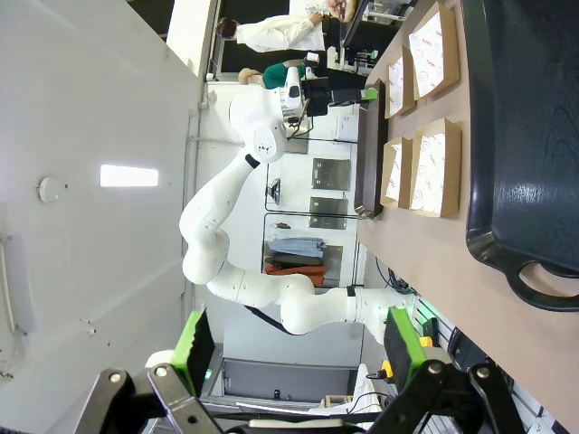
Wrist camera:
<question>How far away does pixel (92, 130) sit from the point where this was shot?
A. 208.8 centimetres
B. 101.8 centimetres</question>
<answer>A</answer>
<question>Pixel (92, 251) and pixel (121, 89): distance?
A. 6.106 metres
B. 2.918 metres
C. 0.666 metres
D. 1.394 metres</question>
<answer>D</answer>
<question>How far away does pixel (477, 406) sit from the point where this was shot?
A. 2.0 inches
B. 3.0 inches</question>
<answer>B</answer>
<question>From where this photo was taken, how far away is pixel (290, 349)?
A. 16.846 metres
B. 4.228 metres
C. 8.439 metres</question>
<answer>B</answer>
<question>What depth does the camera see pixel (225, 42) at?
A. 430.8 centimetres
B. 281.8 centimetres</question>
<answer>A</answer>
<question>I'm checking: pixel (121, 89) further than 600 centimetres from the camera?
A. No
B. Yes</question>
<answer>A</answer>
